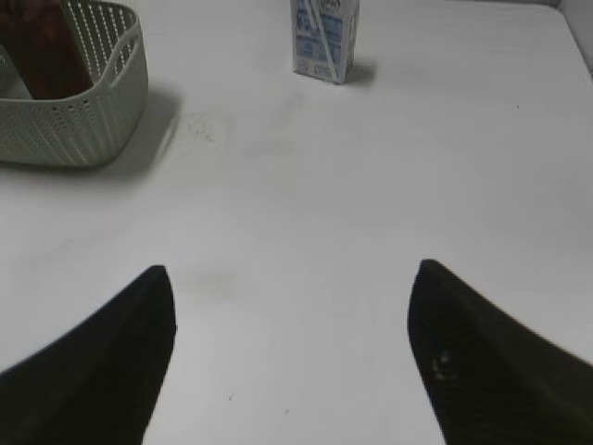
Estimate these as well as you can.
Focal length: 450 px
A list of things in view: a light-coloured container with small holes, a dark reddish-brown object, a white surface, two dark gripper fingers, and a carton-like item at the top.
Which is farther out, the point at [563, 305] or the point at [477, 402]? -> The point at [563, 305].
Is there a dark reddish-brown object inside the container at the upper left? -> Yes, a dark reddish-brown object is inside it.
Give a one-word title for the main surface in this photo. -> Tabletop
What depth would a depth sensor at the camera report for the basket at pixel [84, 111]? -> Approx. 357mm.
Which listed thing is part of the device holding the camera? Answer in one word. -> Fingers
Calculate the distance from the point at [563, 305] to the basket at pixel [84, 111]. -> Approx. 393mm.
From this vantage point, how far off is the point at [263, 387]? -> Approx. 306mm.
